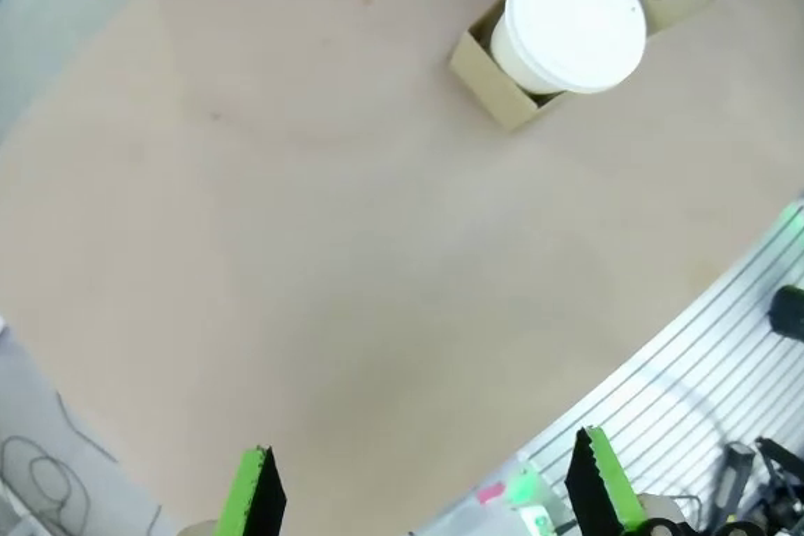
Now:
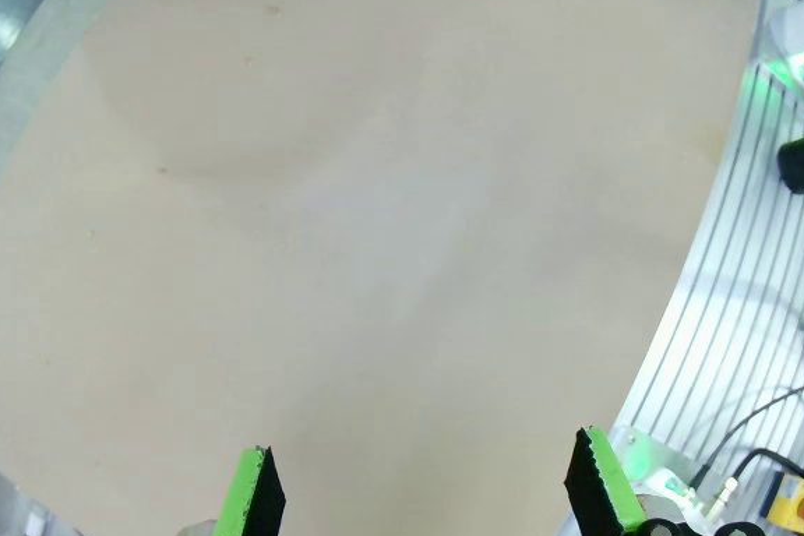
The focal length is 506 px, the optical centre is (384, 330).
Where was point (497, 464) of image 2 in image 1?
[403, 450]
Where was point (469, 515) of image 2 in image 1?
[365, 480]
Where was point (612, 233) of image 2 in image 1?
[583, 304]
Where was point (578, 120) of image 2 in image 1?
[603, 194]
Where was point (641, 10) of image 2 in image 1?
[719, 109]
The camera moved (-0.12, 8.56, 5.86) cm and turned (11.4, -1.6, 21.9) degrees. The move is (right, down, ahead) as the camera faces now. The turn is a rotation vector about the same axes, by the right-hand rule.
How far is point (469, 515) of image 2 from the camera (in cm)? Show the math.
Same point in image 1: (365, 480)
Lens distortion: too large to triangulate
Depth ≈ 41.0 cm
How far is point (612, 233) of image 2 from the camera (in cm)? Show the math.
Same point in image 1: (583, 304)
Lens distortion: too large to triangulate
Depth ≈ 45.3 cm
